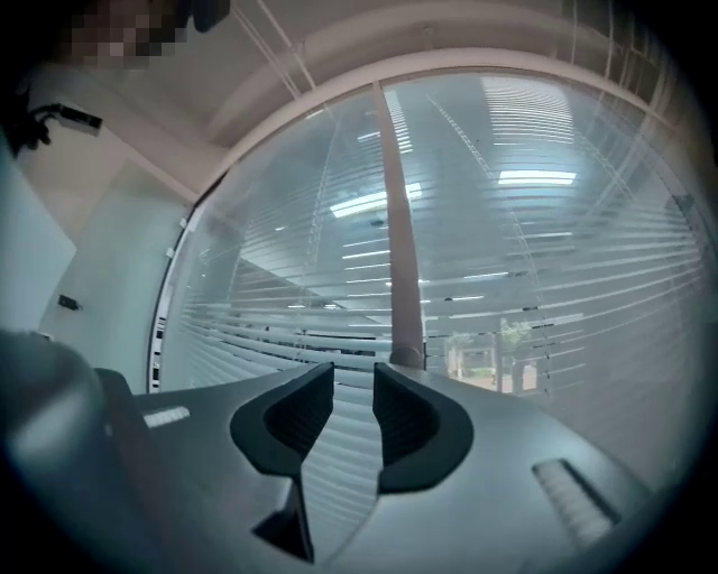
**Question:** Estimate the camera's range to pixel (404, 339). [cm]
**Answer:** The depth is 17.1 centimeters.

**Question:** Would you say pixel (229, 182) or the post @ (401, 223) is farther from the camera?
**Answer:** Looks like pixel (229, 182).

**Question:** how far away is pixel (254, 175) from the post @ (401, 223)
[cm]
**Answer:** approx 80.6 centimeters

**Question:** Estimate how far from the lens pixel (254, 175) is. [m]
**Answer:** I'd estimate 0.642 meters.

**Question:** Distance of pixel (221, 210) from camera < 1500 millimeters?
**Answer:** Yes.

